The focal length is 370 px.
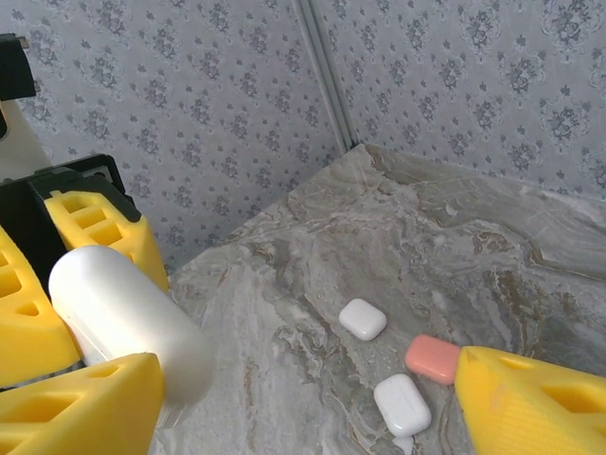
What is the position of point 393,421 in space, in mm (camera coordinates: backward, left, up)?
(-360, -87, -190)

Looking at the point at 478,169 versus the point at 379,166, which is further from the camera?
the point at 379,166

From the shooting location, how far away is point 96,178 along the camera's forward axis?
16.2cm

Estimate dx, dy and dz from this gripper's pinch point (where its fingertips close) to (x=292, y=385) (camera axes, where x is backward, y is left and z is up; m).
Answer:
(-0.357, 0.016, -0.157)

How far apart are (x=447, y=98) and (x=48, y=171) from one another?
24.31 inches

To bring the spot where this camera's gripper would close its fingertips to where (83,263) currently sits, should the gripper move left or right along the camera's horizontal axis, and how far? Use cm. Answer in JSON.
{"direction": "left", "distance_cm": 6.5}

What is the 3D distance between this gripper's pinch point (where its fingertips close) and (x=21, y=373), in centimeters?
8.9

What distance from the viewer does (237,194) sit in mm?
828

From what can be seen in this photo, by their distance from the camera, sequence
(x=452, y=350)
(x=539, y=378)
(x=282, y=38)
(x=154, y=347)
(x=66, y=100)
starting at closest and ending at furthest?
1. (x=539, y=378)
2. (x=154, y=347)
3. (x=452, y=350)
4. (x=66, y=100)
5. (x=282, y=38)

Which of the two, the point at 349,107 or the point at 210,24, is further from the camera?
the point at 349,107

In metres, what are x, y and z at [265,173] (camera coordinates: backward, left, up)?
(-0.850, 0.089, 0.124)

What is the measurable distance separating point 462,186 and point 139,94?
23.18 inches

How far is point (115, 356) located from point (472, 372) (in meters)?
0.09

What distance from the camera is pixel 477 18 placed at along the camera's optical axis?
51.1 centimetres

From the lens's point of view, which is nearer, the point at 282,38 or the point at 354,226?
the point at 354,226

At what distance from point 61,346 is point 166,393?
0.04 m

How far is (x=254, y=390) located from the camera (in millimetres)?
463

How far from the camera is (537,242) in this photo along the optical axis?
48.4 centimetres

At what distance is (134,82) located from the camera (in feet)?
2.12

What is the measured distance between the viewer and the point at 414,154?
2.542 feet

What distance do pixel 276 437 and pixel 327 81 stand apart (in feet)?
2.36

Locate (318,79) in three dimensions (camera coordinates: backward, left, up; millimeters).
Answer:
(-841, -33, 339)

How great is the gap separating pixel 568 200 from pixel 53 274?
2.012 feet

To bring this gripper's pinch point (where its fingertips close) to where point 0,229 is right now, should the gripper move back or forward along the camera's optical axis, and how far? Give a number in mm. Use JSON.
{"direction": "forward", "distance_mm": 37}

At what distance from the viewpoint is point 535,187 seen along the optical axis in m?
0.56

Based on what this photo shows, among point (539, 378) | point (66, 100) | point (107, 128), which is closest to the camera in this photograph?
point (539, 378)

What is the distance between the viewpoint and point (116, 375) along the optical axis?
0.253 feet
